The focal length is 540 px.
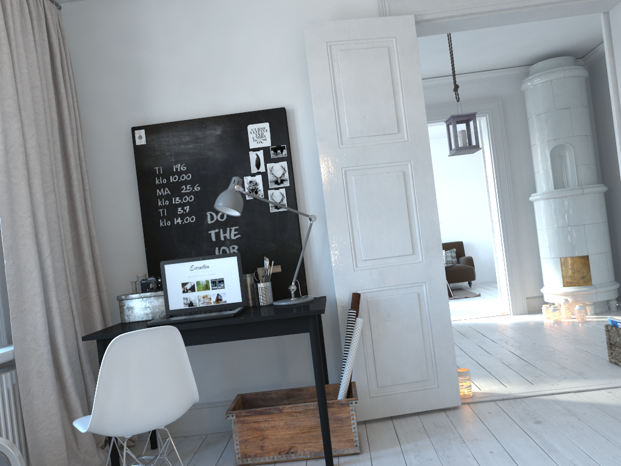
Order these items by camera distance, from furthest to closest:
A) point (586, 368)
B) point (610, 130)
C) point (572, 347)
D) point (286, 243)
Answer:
point (610, 130), point (572, 347), point (586, 368), point (286, 243)

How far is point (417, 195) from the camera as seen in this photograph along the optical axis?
3.17 meters

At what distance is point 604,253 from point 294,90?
404 centimetres

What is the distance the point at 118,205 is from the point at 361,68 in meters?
1.70

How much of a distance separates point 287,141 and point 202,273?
95cm

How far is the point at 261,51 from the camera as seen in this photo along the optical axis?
3.30 meters

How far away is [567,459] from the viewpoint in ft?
7.69

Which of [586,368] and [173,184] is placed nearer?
[173,184]

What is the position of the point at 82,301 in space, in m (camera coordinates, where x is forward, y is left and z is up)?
(3.03, 1.28, -0.33)

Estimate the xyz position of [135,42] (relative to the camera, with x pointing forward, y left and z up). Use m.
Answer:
(3.34, 1.09, 1.24)

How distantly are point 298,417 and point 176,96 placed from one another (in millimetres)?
2038

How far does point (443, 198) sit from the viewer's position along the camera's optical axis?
33.4ft

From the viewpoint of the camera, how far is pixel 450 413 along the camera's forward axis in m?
3.12

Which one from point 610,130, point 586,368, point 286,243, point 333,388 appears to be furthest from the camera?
point 610,130

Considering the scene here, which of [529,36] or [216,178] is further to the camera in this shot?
[529,36]

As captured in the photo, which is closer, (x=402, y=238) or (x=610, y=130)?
(x=402, y=238)

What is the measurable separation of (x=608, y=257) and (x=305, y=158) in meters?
3.98

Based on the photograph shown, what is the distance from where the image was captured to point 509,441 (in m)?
2.61

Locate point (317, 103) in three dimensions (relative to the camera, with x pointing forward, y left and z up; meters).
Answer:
(3.11, -0.04, 0.81)

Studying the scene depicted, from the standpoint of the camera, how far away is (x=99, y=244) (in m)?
3.34

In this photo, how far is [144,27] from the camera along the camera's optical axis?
3333 mm

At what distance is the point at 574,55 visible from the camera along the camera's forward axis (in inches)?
235

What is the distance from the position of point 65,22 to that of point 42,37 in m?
0.46
